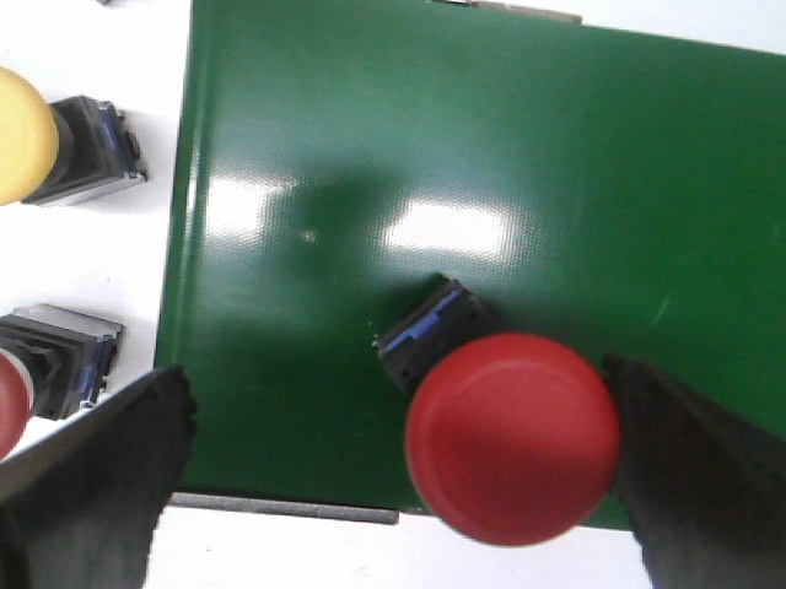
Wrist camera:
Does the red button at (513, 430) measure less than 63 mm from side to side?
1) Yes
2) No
1)
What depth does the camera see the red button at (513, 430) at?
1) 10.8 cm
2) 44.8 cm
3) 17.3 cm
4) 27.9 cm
1)
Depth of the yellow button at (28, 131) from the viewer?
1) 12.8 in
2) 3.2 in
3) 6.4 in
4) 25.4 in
3)
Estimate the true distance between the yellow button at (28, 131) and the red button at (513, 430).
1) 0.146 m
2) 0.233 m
1)
